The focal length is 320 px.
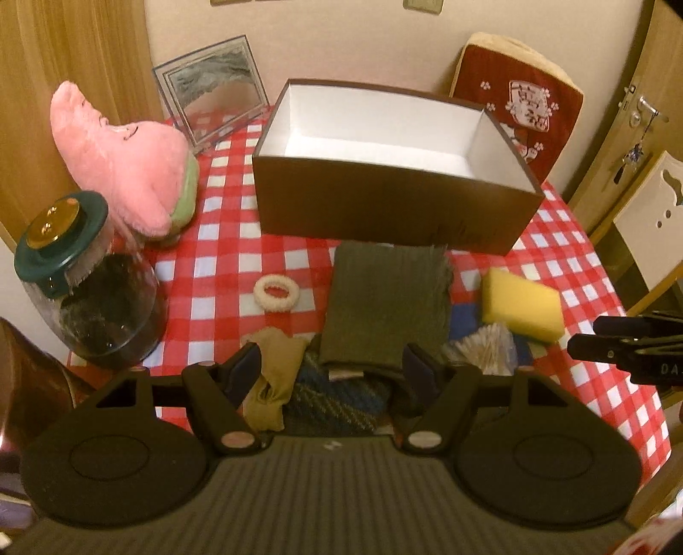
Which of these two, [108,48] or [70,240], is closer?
[70,240]

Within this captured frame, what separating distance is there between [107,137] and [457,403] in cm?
39.4

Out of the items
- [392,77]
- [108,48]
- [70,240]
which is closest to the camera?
[70,240]

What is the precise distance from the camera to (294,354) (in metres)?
0.286

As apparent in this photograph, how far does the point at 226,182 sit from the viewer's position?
456 mm

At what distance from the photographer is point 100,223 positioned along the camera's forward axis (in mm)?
196

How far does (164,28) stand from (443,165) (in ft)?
2.039

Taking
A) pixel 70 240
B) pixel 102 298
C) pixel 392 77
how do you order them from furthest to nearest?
pixel 392 77
pixel 102 298
pixel 70 240

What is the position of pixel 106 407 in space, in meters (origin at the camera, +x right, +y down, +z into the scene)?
(-0.062, 0.038, 0.066)

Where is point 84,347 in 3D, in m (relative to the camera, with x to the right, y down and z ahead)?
(-0.218, 0.066, 0.214)

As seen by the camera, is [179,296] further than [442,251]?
No

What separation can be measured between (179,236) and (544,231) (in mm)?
562

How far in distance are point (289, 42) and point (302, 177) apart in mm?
421

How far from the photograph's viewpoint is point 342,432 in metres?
0.246

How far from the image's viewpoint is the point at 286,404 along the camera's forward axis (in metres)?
0.265

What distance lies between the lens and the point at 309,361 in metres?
0.290

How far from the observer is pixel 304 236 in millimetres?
400

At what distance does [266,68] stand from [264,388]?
0.611m

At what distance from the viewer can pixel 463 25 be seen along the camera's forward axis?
0.497m

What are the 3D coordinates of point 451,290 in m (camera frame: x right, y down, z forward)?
(0.146, 0.022, 0.371)

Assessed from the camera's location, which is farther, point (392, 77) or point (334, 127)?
point (392, 77)

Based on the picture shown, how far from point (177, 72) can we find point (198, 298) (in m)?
0.370

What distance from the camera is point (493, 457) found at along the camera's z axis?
0.050 meters
